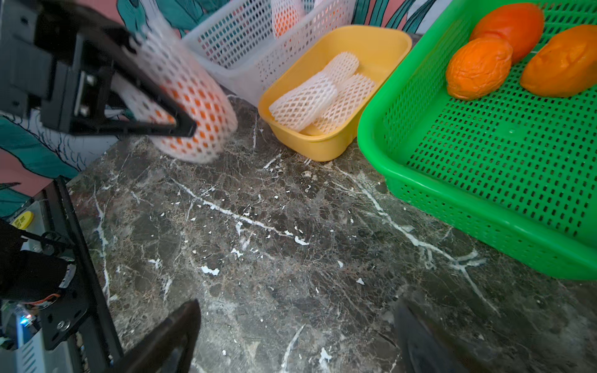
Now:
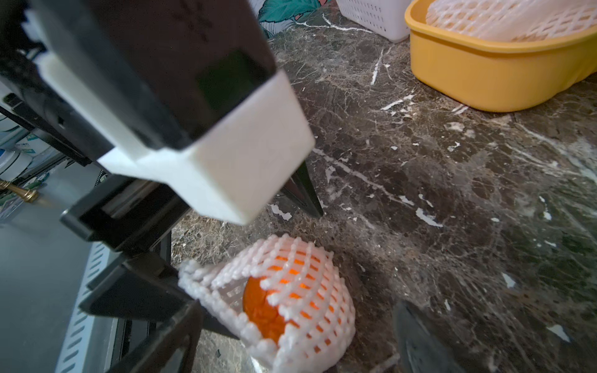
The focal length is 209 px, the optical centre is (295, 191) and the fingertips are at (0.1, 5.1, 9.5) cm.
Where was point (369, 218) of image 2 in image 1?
[270, 253]
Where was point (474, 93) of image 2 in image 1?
[310, 154]
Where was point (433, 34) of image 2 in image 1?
[278, 127]
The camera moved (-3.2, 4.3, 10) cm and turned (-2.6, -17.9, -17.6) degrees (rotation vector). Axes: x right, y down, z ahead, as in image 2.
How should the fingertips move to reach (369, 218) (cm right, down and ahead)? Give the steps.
Match in image 1: (270, 253)
Lens distortion: small
Corrected for the turn = (270, 253) rotated by (2.6, 17.9, 17.6) degrees = (319, 242)
Shift in x = 319 - 369 = -50 px
Pixels from centre = 319 - 295 = 24 px
Depth = (focal length × move right - pixels from centre × move ahead) / shift = (209 × (-3.2) - 24 × 10) / (-50) = (-668.8 - 240) / (-50) = -908.8 / (-50) = 18.2 cm
Right of the camera ≈ 6.4 cm
Down from the camera ≈ 2.2 cm
Offset = (right, down, depth) - fingertips = (6.4, 2.2, 18.2) - (0.1, 5.1, 9.5) = (6.3, -2.9, 8.7) cm
If I closed now, would that point be between the fingertips? no
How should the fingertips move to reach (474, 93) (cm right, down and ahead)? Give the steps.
Match in image 1: (310, 154)
Lens distortion: small
Corrected for the turn = (310, 154) rotated by (2.6, 17.9, 17.6) degrees = (392, 158)
Shift in x = 392 - 474 = -82 px
Pixels from centre = 392 - 295 = 97 px
Depth = (focal length × move right - pixels from centre × move ahead) / shift = (209 × (-3.2) - 97 × 10) / (-82) = (-668.8 - 970) / (-82) = -1638.8 / (-82) = 20.0 cm
Right of the camera ≈ 17.2 cm
Down from the camera ≈ -8.8 cm
Offset = (right, down, depth) - fingertips = (17.2, -8.8, 20.0) - (0.1, 5.1, 9.5) = (17.1, -13.9, 10.5) cm
If I closed now, would that point be between the fingertips? no
